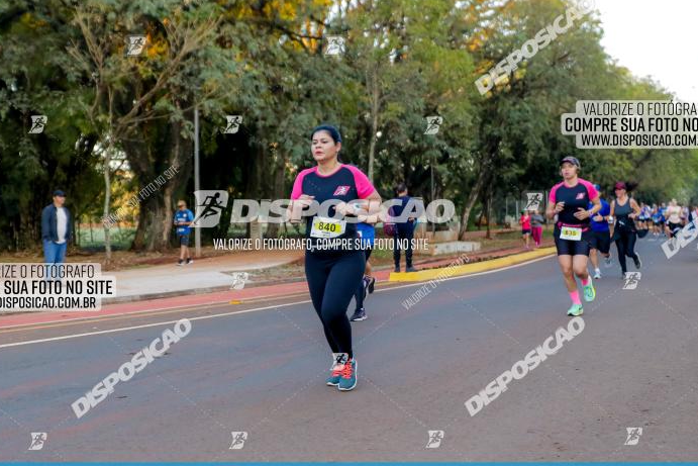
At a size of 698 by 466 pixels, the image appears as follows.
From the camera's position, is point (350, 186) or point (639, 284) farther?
point (639, 284)

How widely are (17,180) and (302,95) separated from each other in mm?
9625

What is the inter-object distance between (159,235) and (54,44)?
273 inches

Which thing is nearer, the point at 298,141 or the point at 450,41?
the point at 298,141

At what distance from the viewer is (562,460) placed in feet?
15.8

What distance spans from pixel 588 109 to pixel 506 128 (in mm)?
5004

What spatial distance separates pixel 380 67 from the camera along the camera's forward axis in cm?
2476

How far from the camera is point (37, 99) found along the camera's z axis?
23.8 m

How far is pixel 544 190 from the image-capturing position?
4707 centimetres

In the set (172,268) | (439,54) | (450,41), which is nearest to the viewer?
(172,268)

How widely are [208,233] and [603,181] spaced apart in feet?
70.8

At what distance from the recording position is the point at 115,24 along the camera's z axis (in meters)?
21.2

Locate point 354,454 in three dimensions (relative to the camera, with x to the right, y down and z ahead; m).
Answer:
(0.03, 1.26, 4.93)

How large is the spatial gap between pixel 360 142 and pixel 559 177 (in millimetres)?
16352

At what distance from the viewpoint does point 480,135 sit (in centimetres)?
3533

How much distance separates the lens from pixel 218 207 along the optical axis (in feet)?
111

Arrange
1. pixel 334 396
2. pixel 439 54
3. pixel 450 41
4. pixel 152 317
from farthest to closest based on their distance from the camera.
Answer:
pixel 450 41
pixel 439 54
pixel 152 317
pixel 334 396

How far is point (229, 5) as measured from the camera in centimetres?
2409

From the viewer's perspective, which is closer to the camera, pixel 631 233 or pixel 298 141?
pixel 631 233

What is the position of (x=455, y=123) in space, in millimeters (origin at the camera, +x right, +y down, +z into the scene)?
(3783, -3894, 30900)

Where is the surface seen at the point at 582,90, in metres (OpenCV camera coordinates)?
(9.20, -5.62, 34.24)

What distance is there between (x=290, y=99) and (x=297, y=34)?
2.20 m

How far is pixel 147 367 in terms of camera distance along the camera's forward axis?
7794mm
